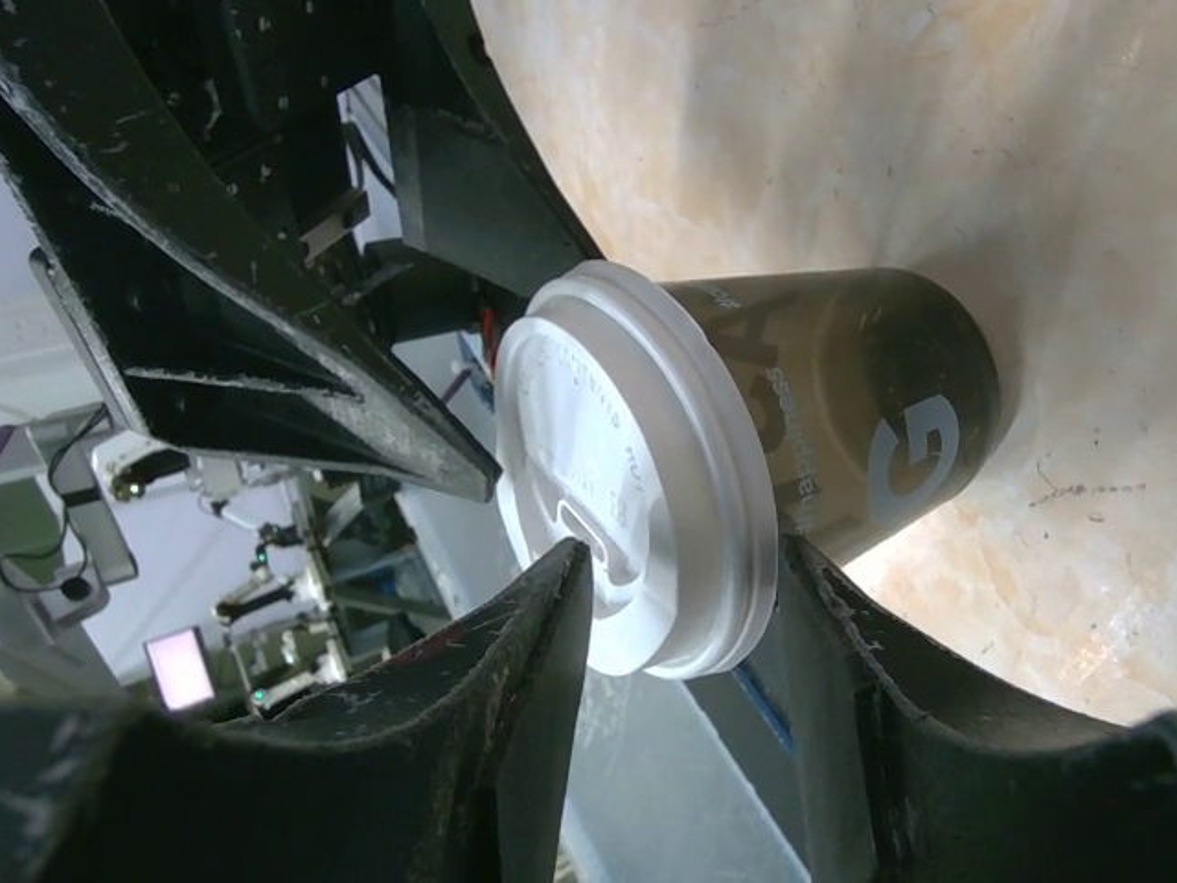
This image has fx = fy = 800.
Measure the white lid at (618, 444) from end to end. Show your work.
Physical size ≈ 8.1 cm
Endpoints: (563, 278), (696, 676)
Size in pixels = √((696 − 563)² + (676 − 278)²) = 420 px
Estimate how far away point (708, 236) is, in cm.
29.2
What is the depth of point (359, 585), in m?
3.619
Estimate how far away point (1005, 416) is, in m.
0.204
